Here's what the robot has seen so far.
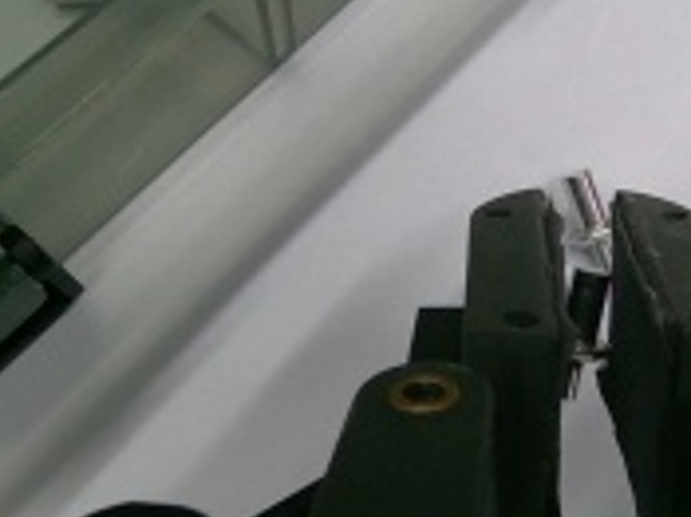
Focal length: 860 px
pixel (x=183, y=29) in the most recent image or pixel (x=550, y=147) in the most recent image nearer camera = pixel (x=183, y=29) in the most recent image
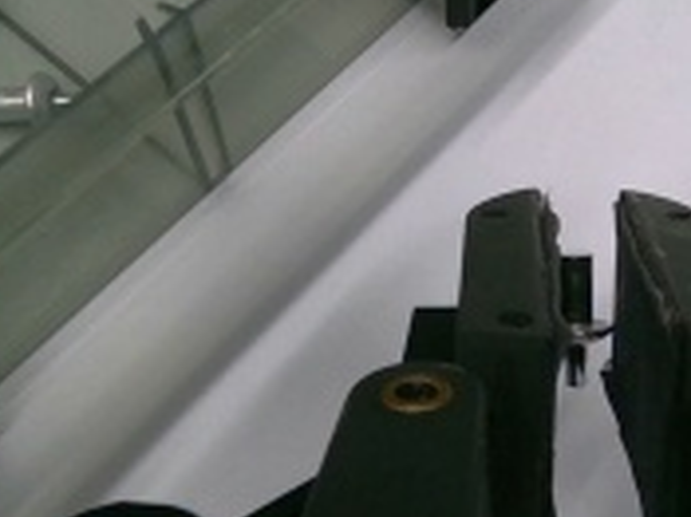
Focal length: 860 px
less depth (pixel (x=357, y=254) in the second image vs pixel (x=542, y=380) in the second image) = pixel (x=542, y=380) in the second image
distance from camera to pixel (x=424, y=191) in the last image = 137 mm
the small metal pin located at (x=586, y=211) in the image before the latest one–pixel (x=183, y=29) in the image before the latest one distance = 64 mm
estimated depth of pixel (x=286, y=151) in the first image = 139 mm
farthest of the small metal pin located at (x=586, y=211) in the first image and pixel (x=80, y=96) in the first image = the small metal pin located at (x=586, y=211) in the first image
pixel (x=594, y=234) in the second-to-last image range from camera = 126 mm
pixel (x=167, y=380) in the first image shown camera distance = 128 mm
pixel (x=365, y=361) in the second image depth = 128 mm
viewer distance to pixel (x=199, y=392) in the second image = 127 mm
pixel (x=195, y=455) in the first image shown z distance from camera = 124 mm
